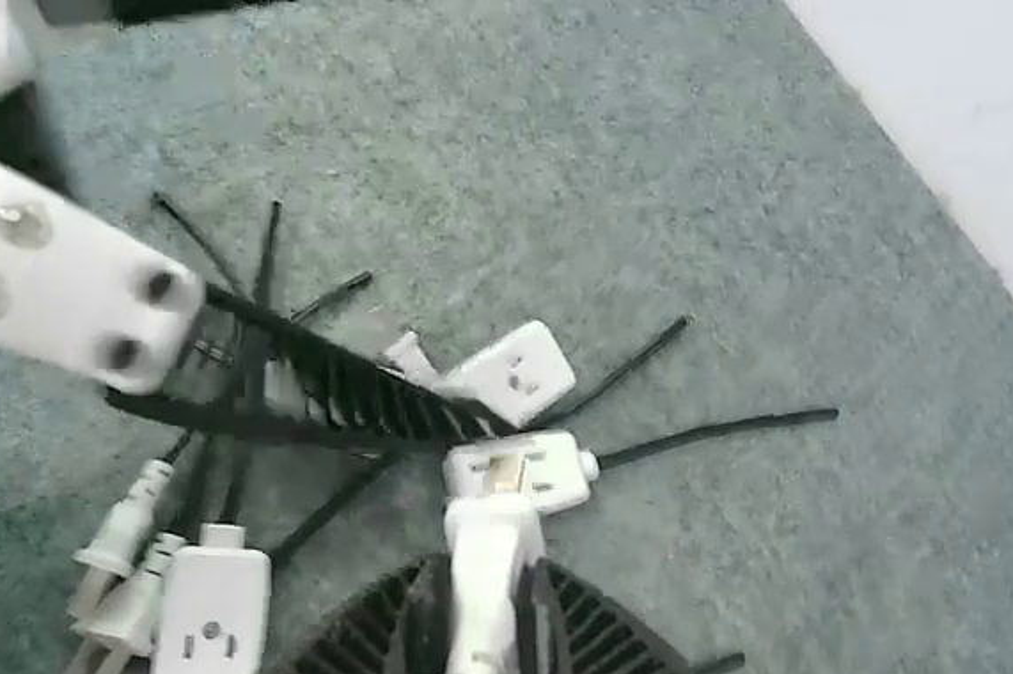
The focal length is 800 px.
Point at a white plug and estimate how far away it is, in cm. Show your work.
Position in the image: (121, 628)
Edge pixels: (107, 597), (151, 638)
Size in the image = sqrt((151 - 107)**2 + (638 - 597)**2) = 60 px
Physical size ~ 1.8 cm
Depth = focal length * physical size / size in the image = 800 * 1.8 / 60 = 24.0 cm
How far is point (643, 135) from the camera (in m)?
0.379
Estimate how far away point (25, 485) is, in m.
0.258
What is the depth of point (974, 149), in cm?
42.1
